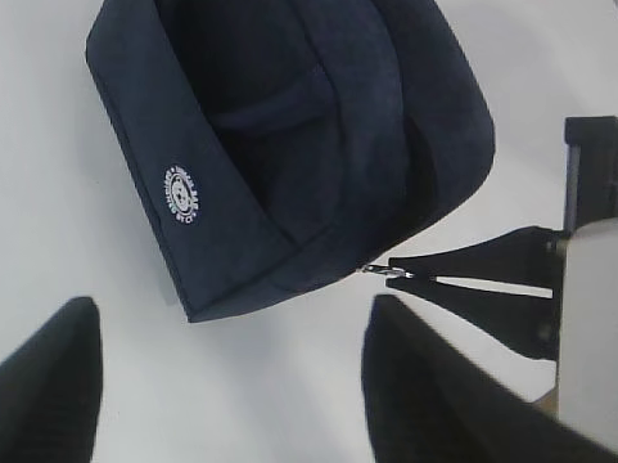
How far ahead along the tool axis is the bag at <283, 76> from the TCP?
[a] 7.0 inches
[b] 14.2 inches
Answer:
a
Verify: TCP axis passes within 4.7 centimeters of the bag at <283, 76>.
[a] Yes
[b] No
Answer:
a
